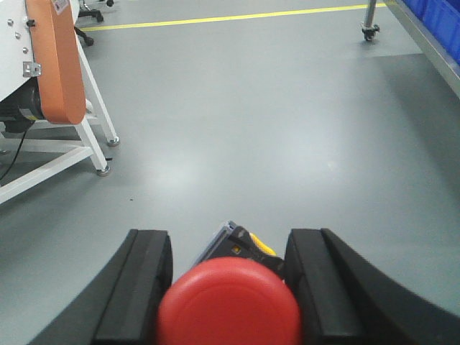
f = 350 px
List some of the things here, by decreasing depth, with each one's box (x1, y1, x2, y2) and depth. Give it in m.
- blue plastic crate: [423, 0, 460, 63], 1.465 m
- metal cart: [362, 0, 460, 98], 1.366 m
- white and orange conveyor machine: [0, 0, 119, 203], 1.142 m
- black tool with yellow handle: [194, 221, 284, 279], 0.247 m

